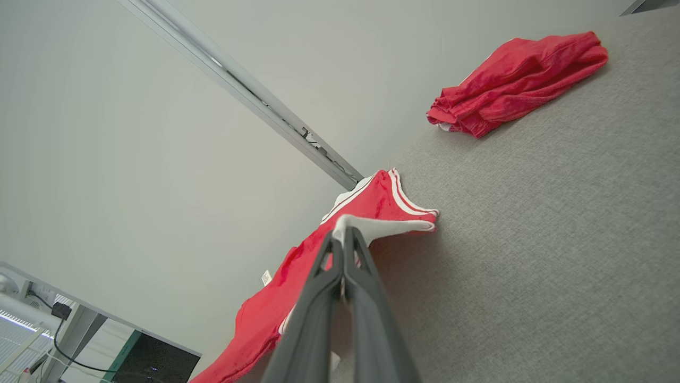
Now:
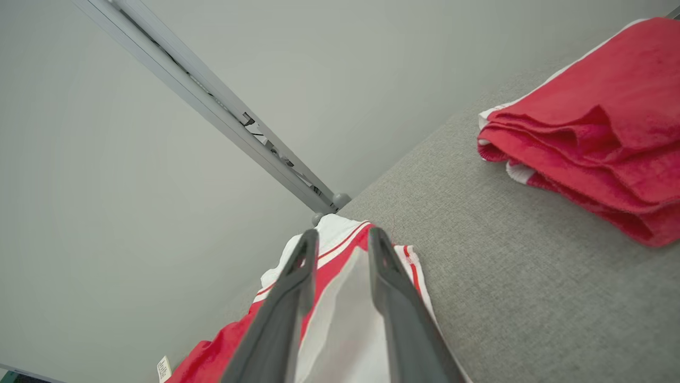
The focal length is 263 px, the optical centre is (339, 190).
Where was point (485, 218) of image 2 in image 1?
[431, 150]
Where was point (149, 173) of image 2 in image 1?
[242, 174]
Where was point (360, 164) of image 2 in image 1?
[385, 157]
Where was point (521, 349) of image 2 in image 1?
[432, 187]
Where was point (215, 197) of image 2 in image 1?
[285, 188]
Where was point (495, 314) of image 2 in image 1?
[426, 181]
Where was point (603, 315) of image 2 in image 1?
[460, 166]
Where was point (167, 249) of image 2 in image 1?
[252, 229]
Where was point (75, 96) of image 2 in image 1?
[201, 127]
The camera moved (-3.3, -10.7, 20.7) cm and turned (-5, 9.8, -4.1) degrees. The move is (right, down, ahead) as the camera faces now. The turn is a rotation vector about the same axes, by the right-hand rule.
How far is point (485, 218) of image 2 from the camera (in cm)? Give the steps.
Match in image 1: (431, 150)
Lens distortion: small
With the camera's turn undone = (431, 150) rotated by (5, -9.8, 4.1) degrees = (387, 133)
Shift in x = 387 - 485 = -98 px
Pixels from centre = 387 - 339 = 48 px
Depth = (focal length * move right - pixels from centre * move ahead) / shift = (263 * (-3.3) - 48 * 20.7) / (-98) = (-867.9 - 993.6) / (-98) = -1861.5 / (-98) = 19.0 cm
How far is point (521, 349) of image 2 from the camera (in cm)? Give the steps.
Match in image 1: (432, 187)
Lens distortion: small
With the camera's turn undone = (432, 187) rotated by (5, -9.8, 4.1) degrees = (385, 169)
Shift in y = 169 - 349 = -180 px
Pixels from centre = 169 - 190 = -21 px
Depth = (focal length * move down - pixels from centre * move ahead) / shift = (263 * (-10.7) - (-21) * 20.7) / (-180) = (-2814.1 - (-434.7)) / (-180) = -2379.4 / (-180) = 13.2 cm
